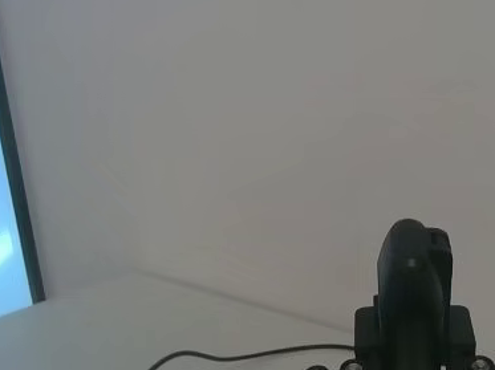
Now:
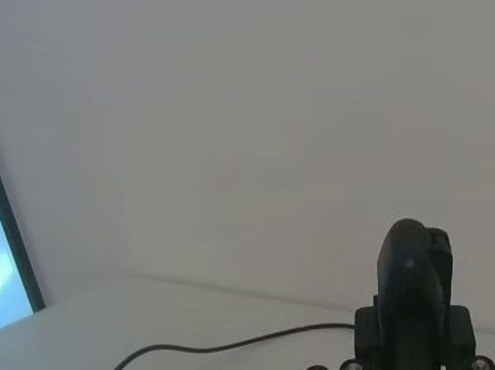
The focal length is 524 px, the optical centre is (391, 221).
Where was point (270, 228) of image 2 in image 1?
[289, 246]
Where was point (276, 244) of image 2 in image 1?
[293, 262]
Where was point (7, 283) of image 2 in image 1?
[4, 264]
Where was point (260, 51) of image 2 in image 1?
[305, 82]
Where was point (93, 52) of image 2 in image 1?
[136, 59]
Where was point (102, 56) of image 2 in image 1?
[145, 64]
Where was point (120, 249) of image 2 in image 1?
[132, 248]
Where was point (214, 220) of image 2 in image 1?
[234, 232]
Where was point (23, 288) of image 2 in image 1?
[25, 275]
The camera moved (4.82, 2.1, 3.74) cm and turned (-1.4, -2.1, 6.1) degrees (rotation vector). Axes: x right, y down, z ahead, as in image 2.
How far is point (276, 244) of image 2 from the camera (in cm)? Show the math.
Same point in image 1: (293, 262)
Lens distortion: small
Without the rotation = (293, 262) rotated by (1.4, 2.1, -6.1) degrees = (317, 258)
Disparity in x = 317 − 276 = 41 px
Pixels from centre = 317 − 391 = -74 px
Depth = (focal length × move right − pixels from centre × move ahead) / disparity = (524 × 4.82 − (-74) × 3.74) / 41 = (2525.68 − (-276.76)) / 41 = 2802.44 / 41 = 68.4 cm
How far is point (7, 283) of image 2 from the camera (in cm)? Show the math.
Same point in image 1: (4, 264)
Lens distortion: too large to triangulate
Depth by eye ≈ 102.7 cm
